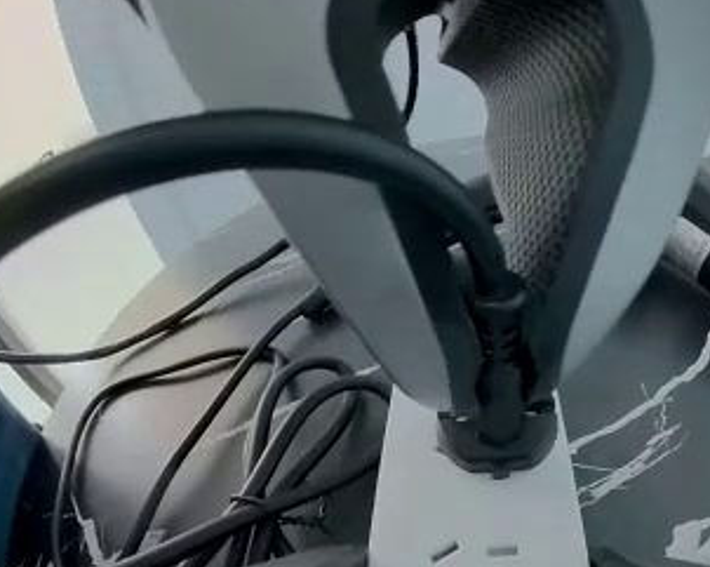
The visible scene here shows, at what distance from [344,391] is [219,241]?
31.9 cm

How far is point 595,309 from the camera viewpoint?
0.056 meters

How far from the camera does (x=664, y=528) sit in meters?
0.061

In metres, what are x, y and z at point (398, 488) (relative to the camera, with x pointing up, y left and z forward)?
(-0.056, -0.009, 0.088)

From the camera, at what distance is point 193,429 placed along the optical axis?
16.5 cm

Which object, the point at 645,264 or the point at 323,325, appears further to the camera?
the point at 323,325

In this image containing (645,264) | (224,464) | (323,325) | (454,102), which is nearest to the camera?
(645,264)

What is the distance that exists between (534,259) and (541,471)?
5.9 centimetres

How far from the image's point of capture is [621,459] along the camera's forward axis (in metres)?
0.086

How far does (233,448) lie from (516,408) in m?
0.136

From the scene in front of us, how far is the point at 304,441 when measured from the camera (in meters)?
0.140

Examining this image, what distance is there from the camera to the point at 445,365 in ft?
0.215

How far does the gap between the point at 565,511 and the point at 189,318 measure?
0.954 ft

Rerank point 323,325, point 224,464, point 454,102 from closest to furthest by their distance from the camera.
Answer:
point 224,464 < point 323,325 < point 454,102

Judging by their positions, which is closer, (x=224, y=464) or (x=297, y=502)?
(x=297, y=502)

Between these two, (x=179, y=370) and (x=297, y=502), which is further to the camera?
(x=179, y=370)

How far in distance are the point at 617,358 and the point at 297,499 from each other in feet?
0.461

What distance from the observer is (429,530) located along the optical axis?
7.5 cm

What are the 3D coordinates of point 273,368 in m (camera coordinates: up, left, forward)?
(-0.041, 0.042, 0.185)

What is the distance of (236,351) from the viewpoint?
8.50 inches

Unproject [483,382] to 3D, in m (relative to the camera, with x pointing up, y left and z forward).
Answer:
(-0.020, -0.026, 0.067)

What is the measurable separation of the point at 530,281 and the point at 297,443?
118 millimetres

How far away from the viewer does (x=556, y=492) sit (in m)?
0.070
